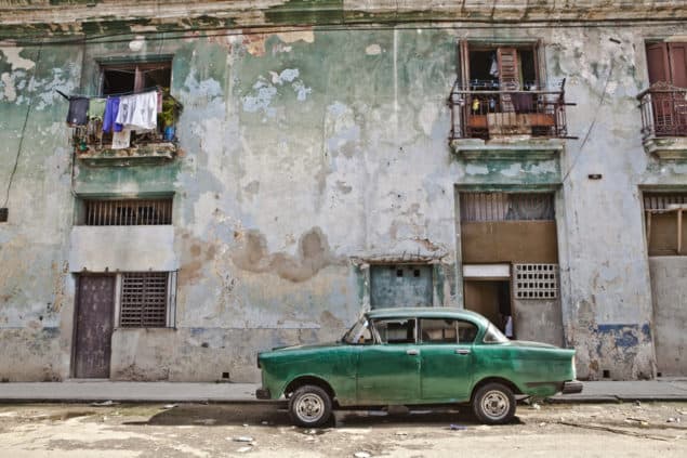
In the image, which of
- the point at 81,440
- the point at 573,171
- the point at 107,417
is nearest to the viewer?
the point at 81,440

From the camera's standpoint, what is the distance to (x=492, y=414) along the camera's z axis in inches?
272

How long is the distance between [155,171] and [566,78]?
9.10 metres

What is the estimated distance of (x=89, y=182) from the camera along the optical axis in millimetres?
11562

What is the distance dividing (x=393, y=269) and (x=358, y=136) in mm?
2905

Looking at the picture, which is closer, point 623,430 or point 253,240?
point 623,430

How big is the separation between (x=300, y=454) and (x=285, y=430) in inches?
46.8

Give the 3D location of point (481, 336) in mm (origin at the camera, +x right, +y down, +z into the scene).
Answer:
(1847, 1429, 7066)

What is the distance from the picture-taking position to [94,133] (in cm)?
1154

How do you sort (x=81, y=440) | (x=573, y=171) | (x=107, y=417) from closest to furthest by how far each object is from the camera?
(x=81, y=440), (x=107, y=417), (x=573, y=171)

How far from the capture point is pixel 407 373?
22.5 ft

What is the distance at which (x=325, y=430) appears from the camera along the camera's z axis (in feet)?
22.2

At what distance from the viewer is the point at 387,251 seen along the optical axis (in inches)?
431

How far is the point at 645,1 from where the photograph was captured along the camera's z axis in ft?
37.0

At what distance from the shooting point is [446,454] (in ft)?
18.2

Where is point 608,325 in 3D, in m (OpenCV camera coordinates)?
(5.31, 1.93, 10.62)

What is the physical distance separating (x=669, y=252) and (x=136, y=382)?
1135cm

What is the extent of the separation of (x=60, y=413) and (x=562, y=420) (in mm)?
7445

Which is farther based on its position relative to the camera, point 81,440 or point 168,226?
point 168,226

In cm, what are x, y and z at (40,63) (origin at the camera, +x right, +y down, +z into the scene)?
(-688, -376, 1204)

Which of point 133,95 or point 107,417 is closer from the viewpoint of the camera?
point 107,417

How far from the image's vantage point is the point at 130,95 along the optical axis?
37.4 feet

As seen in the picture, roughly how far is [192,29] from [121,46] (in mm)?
1650
